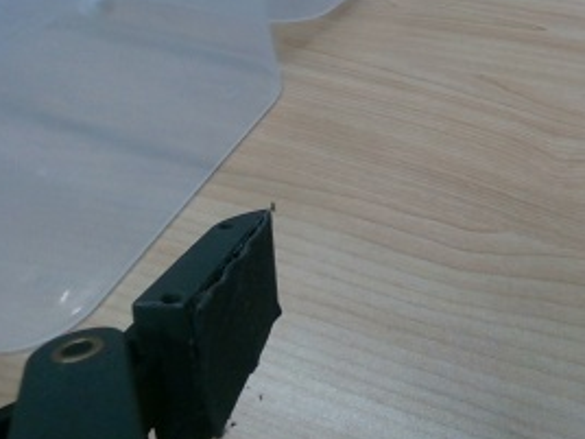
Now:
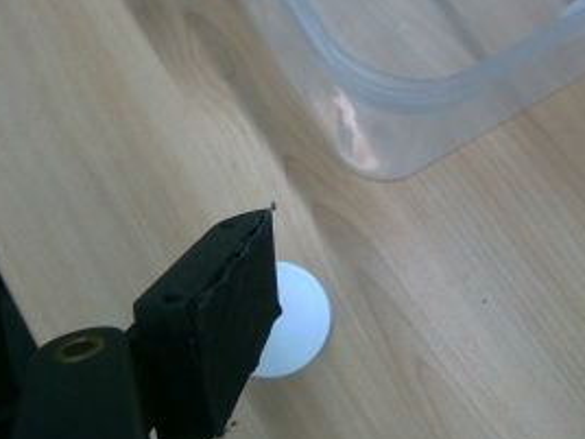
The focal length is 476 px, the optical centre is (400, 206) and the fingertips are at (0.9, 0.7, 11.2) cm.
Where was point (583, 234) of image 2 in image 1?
[352, 241]
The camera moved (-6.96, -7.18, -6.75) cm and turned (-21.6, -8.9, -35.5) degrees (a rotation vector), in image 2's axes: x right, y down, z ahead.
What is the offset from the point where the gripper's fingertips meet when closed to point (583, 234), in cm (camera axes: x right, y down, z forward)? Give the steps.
In image 1: (352, 241)
Lens distortion: small
Corrected for the turn = (352, 241) rotated by (21.6, 8.9, 35.5) degrees = (466, 55)
Shift in y = 55 - 234 = -179 px
Pixels from centre = 55 - 206 = -151 px
Depth = (focal length · move down - pixels from centre · move ahead) / shift = (476 · (-7.18) - (-151) · (-6.75)) / (-179) = (-3417.68 - 1019.25) / (-179) = -4436.93 / (-179) = 24.8 cm
Right of the camera = (x - centre x) · depth / focal length = (583 - 400) · 24.8 / 476 = 9.5 cm
Down from the camera = (y - centre y) · depth / focal length = (234 - 206) · 24.8 / 476 = 1.5 cm
From the fingertips = (right, down, depth) - fingertips = (9.5, 1.5, 24.8) - (0.9, 0.7, 11.2) = (8.6, 0.8, 13.6) cm
Would the fingertips close on that exact spot? no
